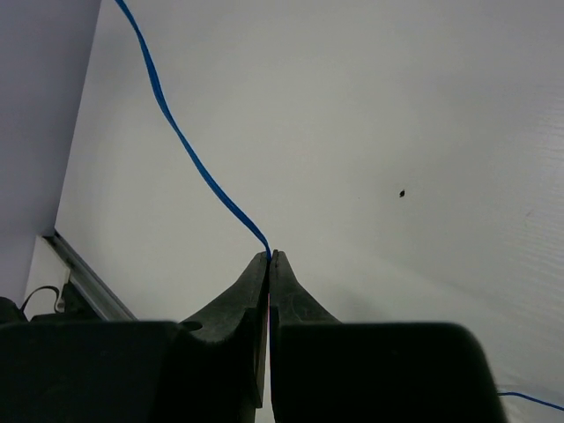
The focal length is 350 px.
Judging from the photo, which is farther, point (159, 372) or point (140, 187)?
point (140, 187)

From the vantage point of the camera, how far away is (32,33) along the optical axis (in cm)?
58.1

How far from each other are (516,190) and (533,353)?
0.08 metres

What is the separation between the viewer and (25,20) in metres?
0.57

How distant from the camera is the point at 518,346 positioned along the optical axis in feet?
0.57

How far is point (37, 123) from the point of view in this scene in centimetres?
62.4

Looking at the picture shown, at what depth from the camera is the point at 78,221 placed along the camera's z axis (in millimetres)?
557

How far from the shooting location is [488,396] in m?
0.03

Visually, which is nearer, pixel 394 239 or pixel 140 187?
pixel 394 239

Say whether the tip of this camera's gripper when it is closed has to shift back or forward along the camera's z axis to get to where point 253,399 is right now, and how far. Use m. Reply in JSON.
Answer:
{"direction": "back", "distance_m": 0.081}

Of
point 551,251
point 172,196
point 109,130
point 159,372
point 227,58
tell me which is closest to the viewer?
point 159,372

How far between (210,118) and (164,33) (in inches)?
6.45

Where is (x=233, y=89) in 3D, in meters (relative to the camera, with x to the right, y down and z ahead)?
(-0.048, -0.120, 0.336)

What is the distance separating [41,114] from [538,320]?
2.497ft

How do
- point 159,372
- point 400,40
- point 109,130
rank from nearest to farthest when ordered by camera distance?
1. point 159,372
2. point 400,40
3. point 109,130

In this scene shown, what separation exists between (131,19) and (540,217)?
550 millimetres

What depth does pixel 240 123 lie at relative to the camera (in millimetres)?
326

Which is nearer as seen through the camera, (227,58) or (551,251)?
(551,251)

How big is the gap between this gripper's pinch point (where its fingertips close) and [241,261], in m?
0.17

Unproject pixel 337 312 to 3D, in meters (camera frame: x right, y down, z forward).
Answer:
(0.037, 0.069, 0.244)

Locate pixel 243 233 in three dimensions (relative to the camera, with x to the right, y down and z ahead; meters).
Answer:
(-0.036, 0.017, 0.312)

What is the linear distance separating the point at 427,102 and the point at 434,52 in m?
0.03

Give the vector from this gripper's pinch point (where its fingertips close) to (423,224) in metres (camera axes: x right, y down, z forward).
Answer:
(0.090, -0.013, 0.062)

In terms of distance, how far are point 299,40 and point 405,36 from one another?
0.308 ft

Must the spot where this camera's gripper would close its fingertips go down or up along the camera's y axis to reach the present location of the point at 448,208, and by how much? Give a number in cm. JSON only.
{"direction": "up", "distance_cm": 2.2}

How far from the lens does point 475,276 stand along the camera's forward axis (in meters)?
0.19

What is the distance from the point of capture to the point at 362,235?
237mm
